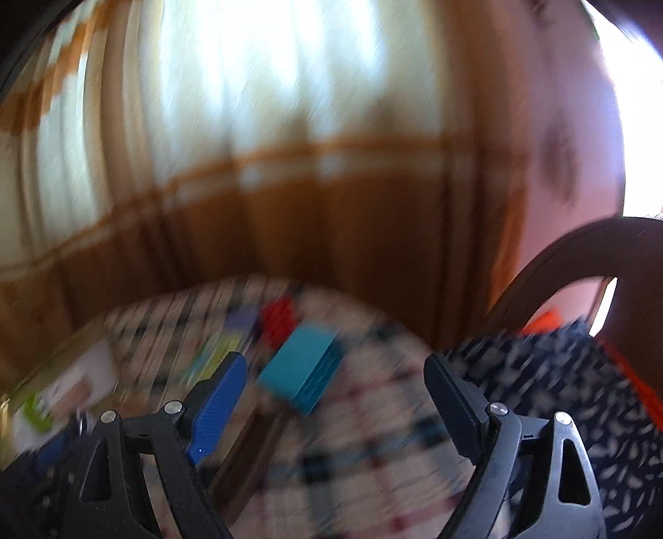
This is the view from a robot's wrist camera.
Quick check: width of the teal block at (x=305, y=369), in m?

0.051 m

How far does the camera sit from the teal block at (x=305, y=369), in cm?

18.5 cm

